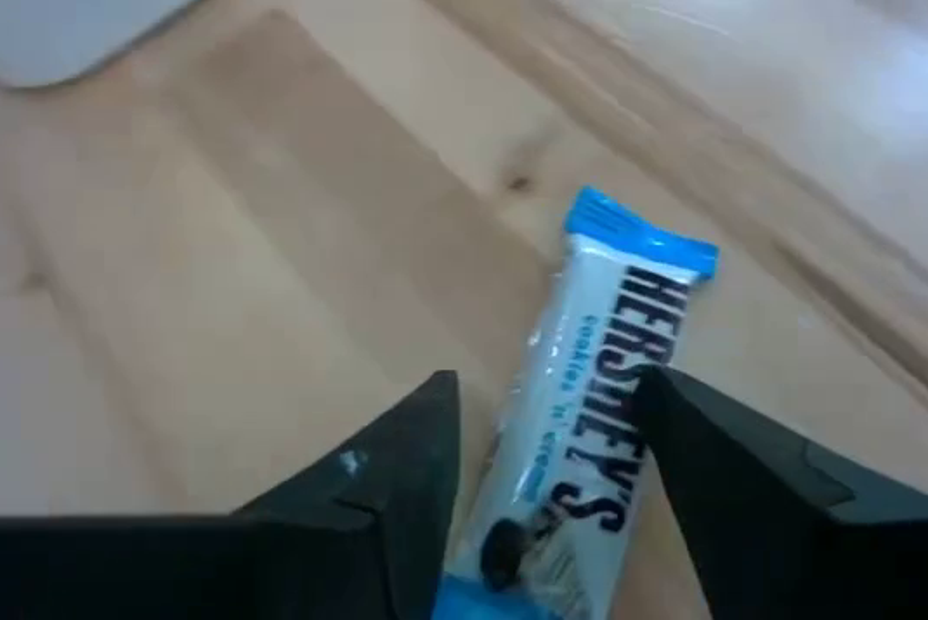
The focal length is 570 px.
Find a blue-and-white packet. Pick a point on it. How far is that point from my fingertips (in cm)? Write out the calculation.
Where the fingertips would meet: at (572, 397), depth ≈ 10.9 cm
Blue-and-white packet: at (616, 342), depth ≈ 11.4 cm
Forward = object depth - fingertip depth = 11.4 - 10.9 = 0.5 cm
Right of the fingertips ≈ 0.9 cm
Down from the fingertips ≈ -1.0 cm
Straight-line distance = √(forward² + right² + down²) = √(0.5² + 0.9² + (-1.0)²) = 1.4 cm
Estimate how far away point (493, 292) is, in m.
0.127
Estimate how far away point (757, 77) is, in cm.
13.9
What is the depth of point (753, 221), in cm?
12.7
